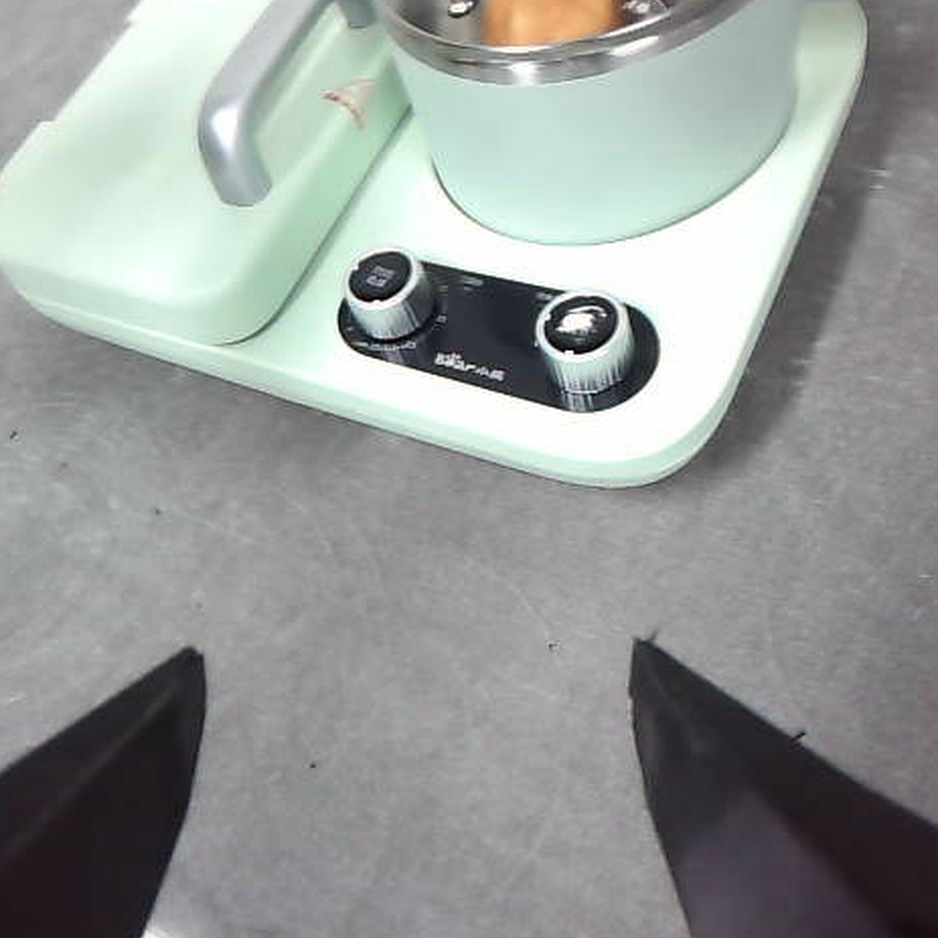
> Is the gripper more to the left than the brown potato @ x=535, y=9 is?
Yep
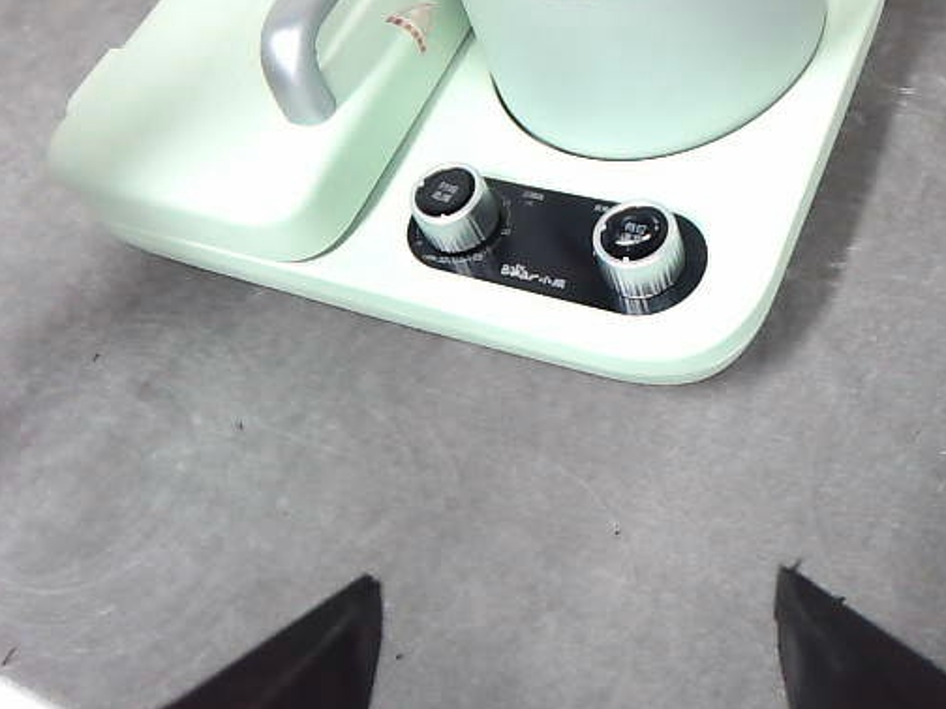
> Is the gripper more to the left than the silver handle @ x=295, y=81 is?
Nope
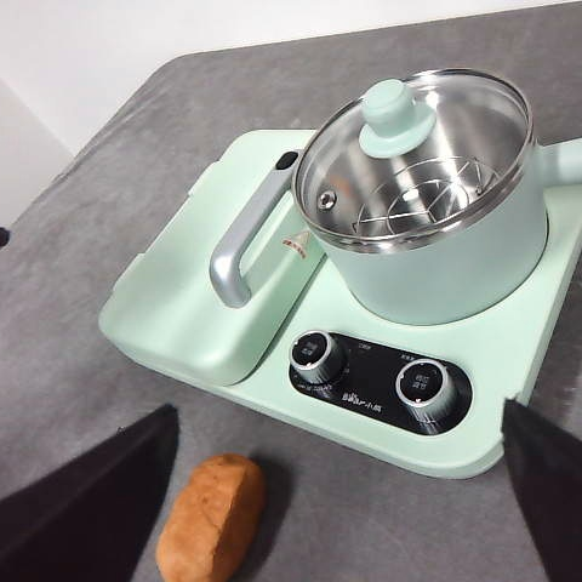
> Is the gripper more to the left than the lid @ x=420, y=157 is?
Yep
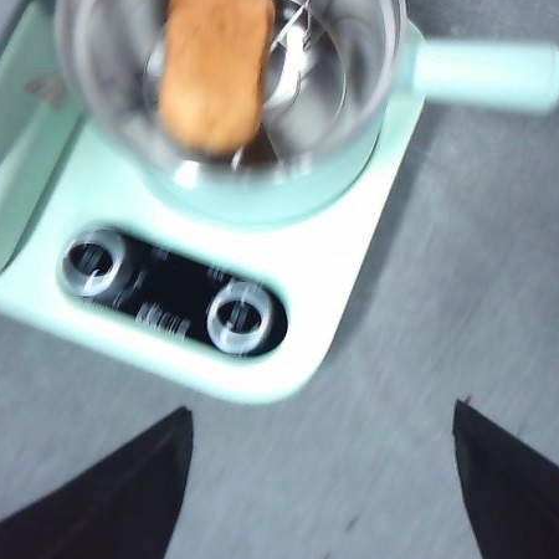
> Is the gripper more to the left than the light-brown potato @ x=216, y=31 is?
Nope
